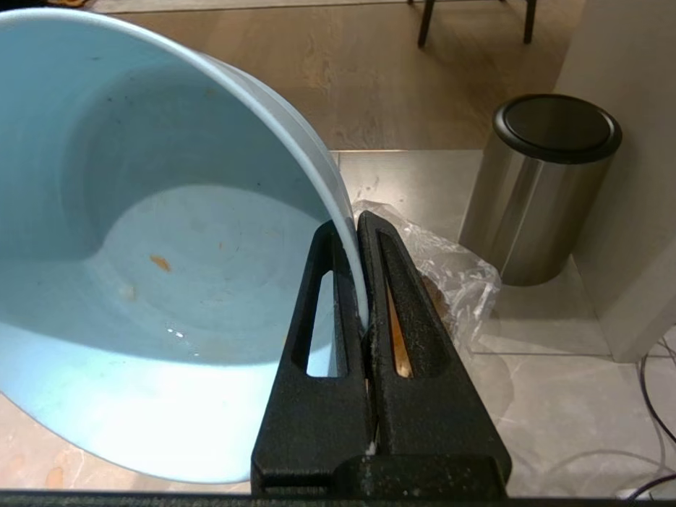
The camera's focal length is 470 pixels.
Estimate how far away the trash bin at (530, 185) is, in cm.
80.6
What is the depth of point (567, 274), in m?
0.957
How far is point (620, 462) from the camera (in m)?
0.723
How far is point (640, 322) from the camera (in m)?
0.758
